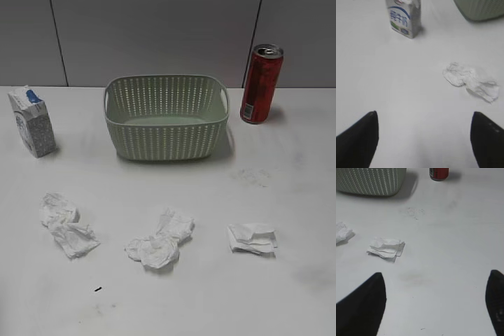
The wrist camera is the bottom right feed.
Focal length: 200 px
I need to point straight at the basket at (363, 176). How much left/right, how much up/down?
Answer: Left by 13.3 cm and up by 4.0 cm.
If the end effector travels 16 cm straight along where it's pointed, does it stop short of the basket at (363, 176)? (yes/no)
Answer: Yes.
